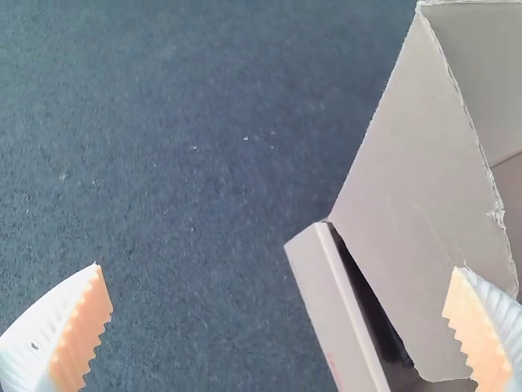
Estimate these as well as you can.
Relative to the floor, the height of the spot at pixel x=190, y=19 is 0.000 metres.
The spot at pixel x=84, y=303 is 0.168 metres above the floor.
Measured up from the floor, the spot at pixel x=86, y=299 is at 0.167 metres.
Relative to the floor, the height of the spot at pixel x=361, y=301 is 0.091 metres.
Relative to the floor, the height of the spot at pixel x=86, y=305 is 0.166 metres.
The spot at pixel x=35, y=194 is 0.000 metres above the floor.
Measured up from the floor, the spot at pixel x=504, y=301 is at 0.190 metres.
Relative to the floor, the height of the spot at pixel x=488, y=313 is 0.192 metres.
